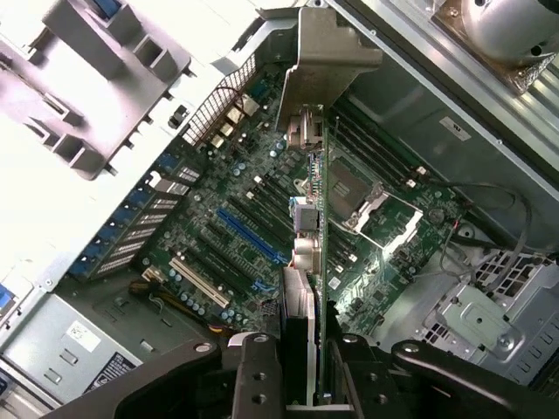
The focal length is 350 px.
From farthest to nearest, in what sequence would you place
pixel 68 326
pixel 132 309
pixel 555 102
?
pixel 555 102 → pixel 132 309 → pixel 68 326

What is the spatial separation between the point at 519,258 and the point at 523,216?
2.42 inches

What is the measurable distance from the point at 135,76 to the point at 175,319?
0.304m

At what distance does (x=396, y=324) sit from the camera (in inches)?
17.47

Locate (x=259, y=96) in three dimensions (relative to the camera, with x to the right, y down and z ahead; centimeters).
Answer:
(-2.3, -14.3, 41.9)

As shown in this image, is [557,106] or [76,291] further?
[557,106]

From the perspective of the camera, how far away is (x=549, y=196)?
294mm

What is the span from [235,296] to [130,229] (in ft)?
0.514

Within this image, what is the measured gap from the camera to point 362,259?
428mm

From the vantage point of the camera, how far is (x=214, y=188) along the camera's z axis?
422 mm

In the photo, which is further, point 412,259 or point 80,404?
point 412,259

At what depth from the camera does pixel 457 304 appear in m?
0.352

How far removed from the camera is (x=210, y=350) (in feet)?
0.326

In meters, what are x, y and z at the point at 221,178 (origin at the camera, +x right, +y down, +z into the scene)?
(-0.070, -0.043, 0.422)

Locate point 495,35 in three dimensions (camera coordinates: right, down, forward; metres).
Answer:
(0.274, -0.225, 0.428)

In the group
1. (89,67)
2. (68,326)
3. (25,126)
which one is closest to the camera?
(68,326)

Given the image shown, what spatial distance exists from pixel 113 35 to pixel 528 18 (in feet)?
1.598

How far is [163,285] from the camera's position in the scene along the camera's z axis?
0.421 metres

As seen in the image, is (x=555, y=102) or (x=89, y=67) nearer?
(x=89, y=67)

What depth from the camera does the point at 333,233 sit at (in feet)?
1.391

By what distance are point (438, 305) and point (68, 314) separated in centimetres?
41.8

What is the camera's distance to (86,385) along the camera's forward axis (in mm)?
276

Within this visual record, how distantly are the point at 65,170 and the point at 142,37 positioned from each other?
0.197 m
